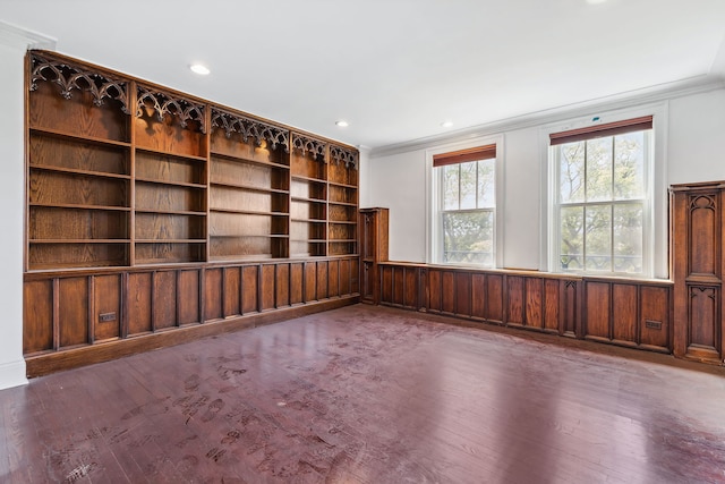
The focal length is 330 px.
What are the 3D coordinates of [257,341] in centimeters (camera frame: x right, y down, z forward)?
(-117, 111, 374)

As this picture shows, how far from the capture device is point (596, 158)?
400 cm

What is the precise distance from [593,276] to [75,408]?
4849mm

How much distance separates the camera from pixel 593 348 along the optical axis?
356cm

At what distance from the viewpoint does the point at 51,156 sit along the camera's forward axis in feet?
10.2

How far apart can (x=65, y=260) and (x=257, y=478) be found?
2951 millimetres

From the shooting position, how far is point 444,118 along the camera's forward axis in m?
4.42

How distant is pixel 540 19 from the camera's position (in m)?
2.39

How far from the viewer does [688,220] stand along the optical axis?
319cm

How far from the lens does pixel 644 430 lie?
2000 millimetres

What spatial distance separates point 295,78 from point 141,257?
8.25 ft

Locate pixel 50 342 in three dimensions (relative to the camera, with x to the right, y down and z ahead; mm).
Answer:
(-2680, 866, 2875)

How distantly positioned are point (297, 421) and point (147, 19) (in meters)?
2.96

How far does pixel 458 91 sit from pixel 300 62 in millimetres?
1679

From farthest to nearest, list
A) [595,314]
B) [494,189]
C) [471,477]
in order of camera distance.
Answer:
1. [494,189]
2. [595,314]
3. [471,477]

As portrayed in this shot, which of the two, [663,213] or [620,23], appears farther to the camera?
[663,213]

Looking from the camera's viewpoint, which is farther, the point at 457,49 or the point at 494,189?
the point at 494,189

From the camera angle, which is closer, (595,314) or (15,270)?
(15,270)

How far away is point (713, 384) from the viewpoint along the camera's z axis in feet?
8.66

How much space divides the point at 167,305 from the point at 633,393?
14.1 feet

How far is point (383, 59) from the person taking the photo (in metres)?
2.94

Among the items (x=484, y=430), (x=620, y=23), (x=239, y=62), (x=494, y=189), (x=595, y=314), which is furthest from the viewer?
(x=494, y=189)

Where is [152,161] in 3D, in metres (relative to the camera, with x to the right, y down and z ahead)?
(-2.36, -0.90, 3.76)
